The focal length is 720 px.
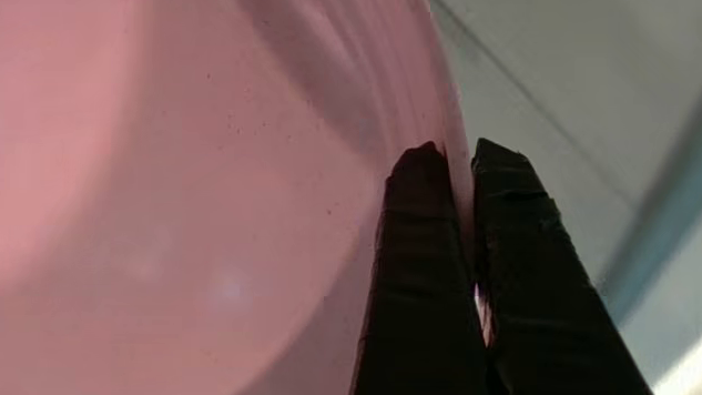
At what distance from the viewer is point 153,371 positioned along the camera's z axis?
0.20 m

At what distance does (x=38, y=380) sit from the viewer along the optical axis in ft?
0.68

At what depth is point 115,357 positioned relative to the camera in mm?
200

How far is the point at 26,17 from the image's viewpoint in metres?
0.20

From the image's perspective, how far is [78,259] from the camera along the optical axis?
20.4 cm

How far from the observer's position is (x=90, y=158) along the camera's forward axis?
7.75 inches

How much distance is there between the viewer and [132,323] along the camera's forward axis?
199 mm
